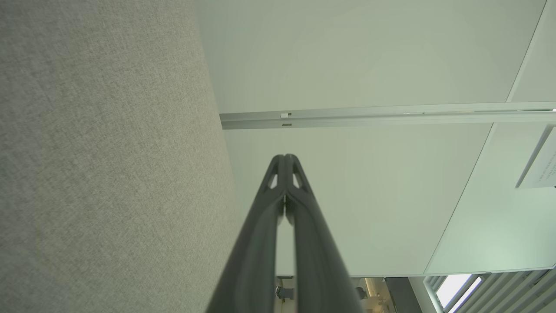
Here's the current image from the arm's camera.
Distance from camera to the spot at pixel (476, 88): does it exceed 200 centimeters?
no

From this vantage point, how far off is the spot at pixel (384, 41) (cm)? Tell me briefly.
Depth: 59.9 centimeters.

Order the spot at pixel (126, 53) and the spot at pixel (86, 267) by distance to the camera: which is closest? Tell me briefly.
Should be the spot at pixel (86, 267).

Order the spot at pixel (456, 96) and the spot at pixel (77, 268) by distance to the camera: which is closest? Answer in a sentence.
The closer one is the spot at pixel (77, 268).

